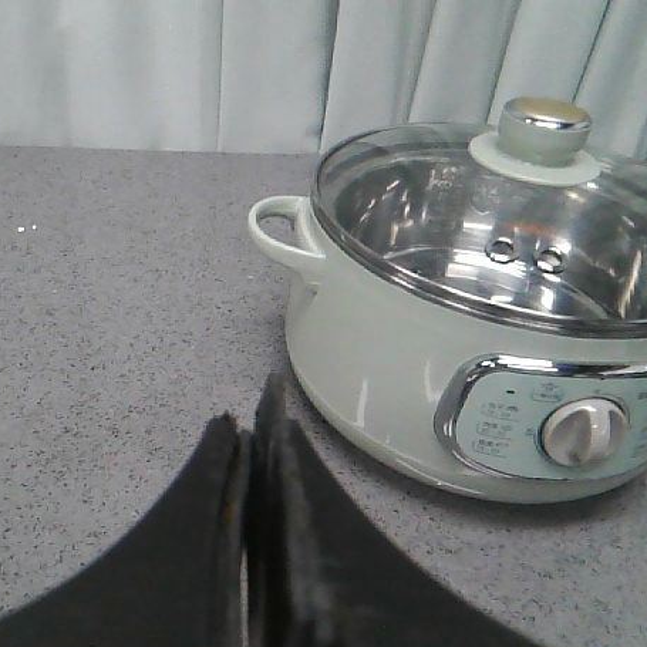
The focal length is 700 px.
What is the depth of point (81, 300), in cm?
52.8
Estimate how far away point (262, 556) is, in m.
0.10
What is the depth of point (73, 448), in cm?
40.9
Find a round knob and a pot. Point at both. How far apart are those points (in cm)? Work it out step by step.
Round knob: pixel (587, 427), depth ≈ 32.4 cm
Pot: pixel (502, 312), depth ≈ 31.2 cm
Gap in the image plane ≈ 6.8 cm
Depth gap = 32.4 − 31.2 = 1.2 cm
Straight-line distance = √(gap in the image plane² + depth gap²) = √(6.8² + 1.2²) = 6.9 cm
